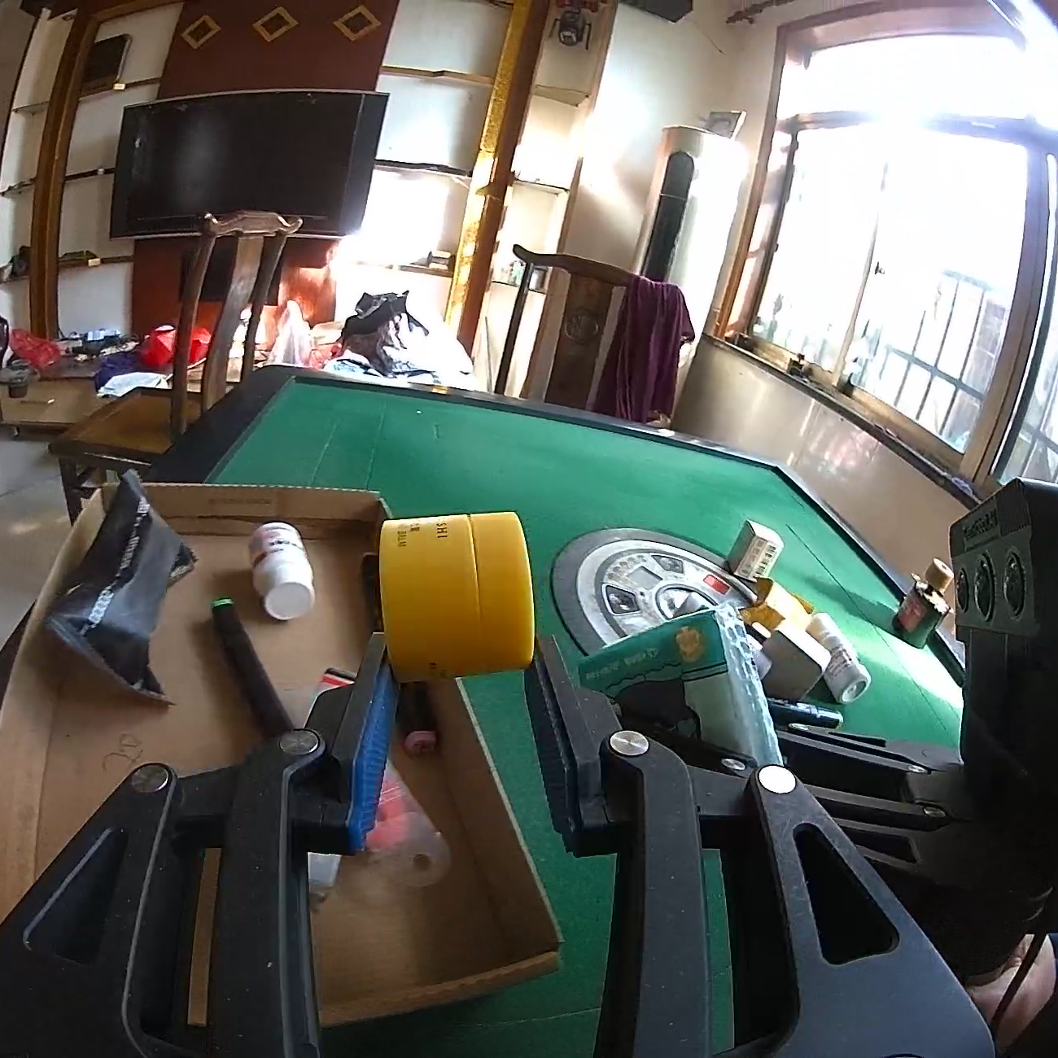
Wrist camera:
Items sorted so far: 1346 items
What's the yellow jar at [458, 594]'s width?
3.1 cm
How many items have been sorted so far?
So far, 1346 items have been sorted.
Tell me which of the pen at [251, 667] and the bottle at [280, 570] is more distant from the lens.
the bottle
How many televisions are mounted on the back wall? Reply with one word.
One
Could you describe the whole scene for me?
A black gripper is at work over a green-topped table that holds a shallow cardboard box and a pile of small packages and bottles. Behind the table are wooden chairs, a wall-mounted television with shelves around it, and a cluttered area with bags. Bright daylight comes in through a large window on the right.
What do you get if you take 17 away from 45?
Taking 17 away from 45 leaves 28.
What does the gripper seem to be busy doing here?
It seems to be moving a yellow cylindrical container between the green table and the cardboard box.
